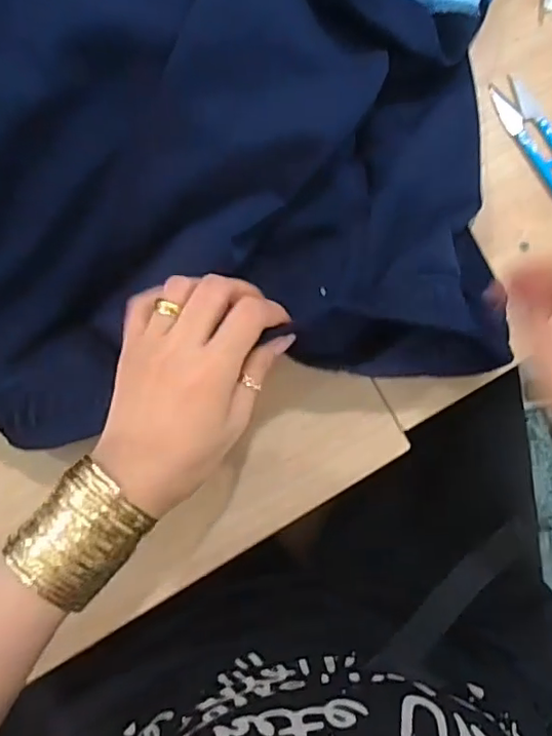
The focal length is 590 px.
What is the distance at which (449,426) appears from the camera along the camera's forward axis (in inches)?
19.95

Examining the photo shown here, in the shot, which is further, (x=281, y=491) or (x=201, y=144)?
(x=281, y=491)

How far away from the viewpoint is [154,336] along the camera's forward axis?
1.031ft

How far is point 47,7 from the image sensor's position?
0.939 ft

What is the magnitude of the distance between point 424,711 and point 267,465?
0.178 meters

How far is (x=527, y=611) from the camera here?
43.8cm

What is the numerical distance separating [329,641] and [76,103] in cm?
34.3

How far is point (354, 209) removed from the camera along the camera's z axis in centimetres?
39.5

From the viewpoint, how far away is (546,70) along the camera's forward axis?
41.3 cm

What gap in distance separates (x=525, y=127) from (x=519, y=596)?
14.03 inches

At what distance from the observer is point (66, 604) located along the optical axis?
0.307 metres

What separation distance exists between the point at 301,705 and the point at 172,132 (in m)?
0.312

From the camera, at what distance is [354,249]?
383mm

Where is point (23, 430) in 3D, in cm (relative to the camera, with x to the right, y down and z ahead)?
(-14.6, 3.6, 37.8)

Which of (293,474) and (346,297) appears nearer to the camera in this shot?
(346,297)

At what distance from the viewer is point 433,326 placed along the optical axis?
0.338 m

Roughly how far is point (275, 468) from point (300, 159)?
20.6 cm

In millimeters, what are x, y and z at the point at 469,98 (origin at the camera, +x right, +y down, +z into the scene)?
(145, -199, 407)

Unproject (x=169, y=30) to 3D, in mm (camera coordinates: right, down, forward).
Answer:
(-52, -176, 309)

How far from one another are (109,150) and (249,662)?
30.9cm
